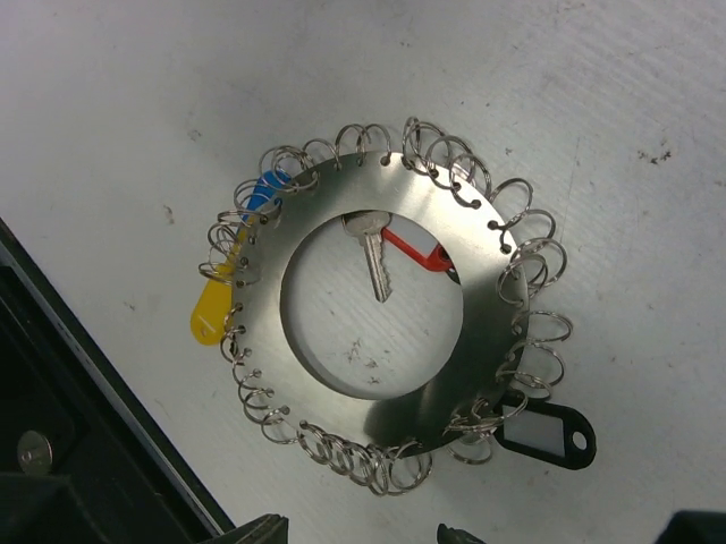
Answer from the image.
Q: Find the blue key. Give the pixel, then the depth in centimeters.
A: (263, 193), 21.3cm
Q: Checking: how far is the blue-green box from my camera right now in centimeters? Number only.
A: Not in the image.
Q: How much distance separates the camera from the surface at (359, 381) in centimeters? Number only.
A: 21.1
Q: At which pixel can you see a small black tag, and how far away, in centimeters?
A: (545, 436), 18.5cm
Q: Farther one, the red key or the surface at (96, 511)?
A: surface at (96, 511)
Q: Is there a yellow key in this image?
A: Yes.
